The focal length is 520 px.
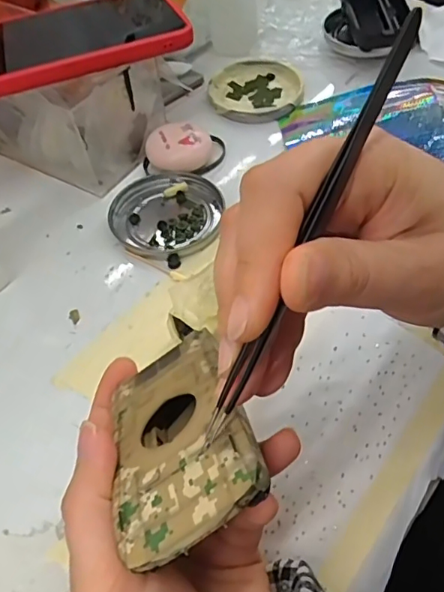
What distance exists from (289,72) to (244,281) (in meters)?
0.388

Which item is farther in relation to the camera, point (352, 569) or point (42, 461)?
point (42, 461)

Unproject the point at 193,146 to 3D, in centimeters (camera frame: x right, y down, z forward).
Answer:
(-1.9, -11.0, 40.0)

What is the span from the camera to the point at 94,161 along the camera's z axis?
0.388 meters

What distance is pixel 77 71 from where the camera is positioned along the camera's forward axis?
36.8 cm

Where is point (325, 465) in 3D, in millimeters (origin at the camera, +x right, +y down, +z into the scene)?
(53, 87, 260)

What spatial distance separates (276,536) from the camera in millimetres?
242

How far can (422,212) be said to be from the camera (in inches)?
6.35

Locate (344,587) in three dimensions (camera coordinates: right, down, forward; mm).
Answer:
(56, 134, 227)

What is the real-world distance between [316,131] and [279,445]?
1.029 ft

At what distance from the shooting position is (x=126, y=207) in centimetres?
39.3

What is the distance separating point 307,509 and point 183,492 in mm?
117

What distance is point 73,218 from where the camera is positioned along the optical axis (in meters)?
0.393

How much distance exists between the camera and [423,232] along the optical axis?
0.163 metres

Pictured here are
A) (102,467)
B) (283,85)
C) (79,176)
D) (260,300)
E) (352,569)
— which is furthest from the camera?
(283,85)

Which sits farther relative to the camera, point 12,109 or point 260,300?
point 12,109

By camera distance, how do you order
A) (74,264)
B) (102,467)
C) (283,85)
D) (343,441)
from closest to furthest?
(102,467)
(343,441)
(74,264)
(283,85)

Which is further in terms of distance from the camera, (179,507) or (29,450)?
(29,450)

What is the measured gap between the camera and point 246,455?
151 millimetres

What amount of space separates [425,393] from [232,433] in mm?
163

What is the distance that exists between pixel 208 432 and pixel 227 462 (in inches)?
0.61

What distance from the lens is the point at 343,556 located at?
233mm

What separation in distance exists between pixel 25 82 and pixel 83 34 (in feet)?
0.560
